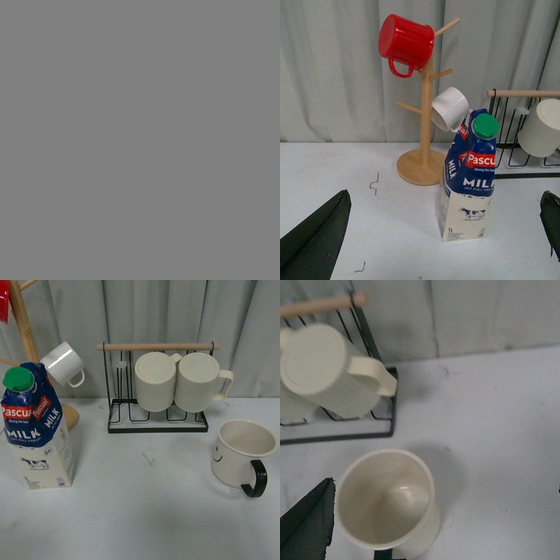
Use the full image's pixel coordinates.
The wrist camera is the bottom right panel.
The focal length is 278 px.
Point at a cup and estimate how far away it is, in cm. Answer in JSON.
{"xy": [386, 502], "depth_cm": 33.3}
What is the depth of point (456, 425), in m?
0.38
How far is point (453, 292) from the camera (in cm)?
34.4
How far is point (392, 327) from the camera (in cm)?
39.8
